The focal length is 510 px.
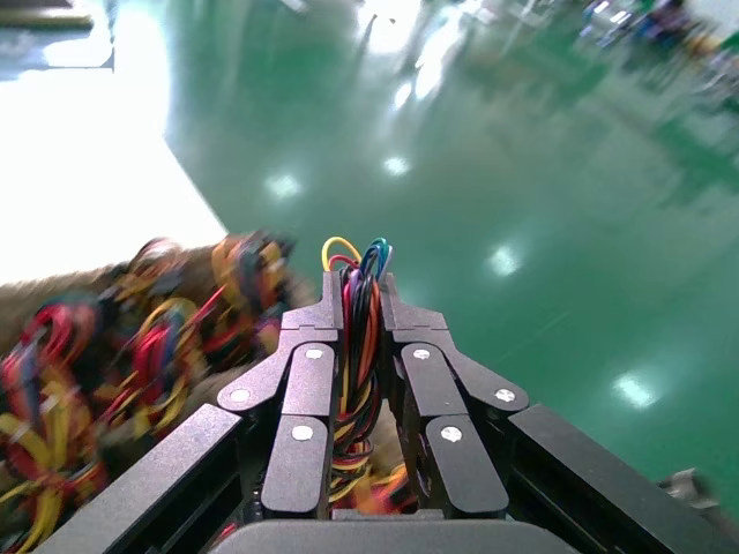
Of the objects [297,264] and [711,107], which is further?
[711,107]

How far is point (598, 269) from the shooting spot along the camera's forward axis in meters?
2.233

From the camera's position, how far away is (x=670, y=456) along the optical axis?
5.318ft

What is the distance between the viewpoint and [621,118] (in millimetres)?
3633

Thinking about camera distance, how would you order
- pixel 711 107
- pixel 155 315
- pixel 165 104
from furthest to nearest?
pixel 711 107, pixel 165 104, pixel 155 315

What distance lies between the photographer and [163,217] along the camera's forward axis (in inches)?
28.56

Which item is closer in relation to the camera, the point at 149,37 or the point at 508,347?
the point at 508,347

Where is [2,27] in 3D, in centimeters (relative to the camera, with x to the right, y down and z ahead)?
(-104.1, -71.2, 134.0)

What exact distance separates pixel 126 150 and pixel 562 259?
1863mm

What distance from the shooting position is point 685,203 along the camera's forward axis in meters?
2.951

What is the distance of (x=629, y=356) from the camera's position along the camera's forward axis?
1901mm

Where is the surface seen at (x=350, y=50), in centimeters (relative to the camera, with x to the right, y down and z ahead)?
(-12.3, -139.3, 309.7)

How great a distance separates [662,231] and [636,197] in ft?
0.884

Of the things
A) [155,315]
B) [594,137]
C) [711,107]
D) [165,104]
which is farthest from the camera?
[711,107]

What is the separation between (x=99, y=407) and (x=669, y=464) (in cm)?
176.4

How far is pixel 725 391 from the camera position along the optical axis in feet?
6.294

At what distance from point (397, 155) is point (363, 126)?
25.6 cm

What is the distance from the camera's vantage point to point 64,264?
612 mm

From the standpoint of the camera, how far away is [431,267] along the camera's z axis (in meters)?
1.903

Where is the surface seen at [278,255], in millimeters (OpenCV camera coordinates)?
(-67, -16, 367)

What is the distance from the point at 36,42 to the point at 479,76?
2.692 m

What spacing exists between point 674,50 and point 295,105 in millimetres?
4754

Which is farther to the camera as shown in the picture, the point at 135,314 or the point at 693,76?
the point at 693,76
